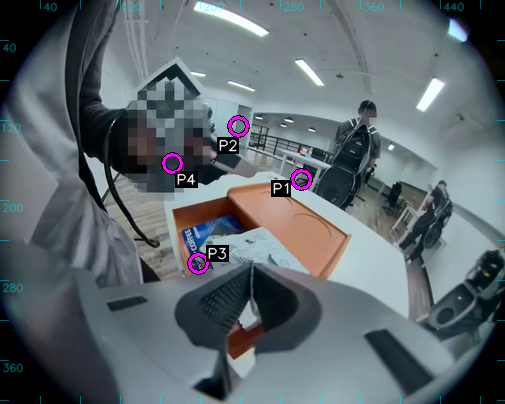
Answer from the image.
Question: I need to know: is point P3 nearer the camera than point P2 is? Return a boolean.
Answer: True

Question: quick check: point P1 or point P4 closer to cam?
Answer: Point P4.

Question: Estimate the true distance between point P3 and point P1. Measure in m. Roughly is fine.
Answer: 3.28 m.

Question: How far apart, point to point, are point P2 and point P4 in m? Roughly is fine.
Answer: 6.33 m.

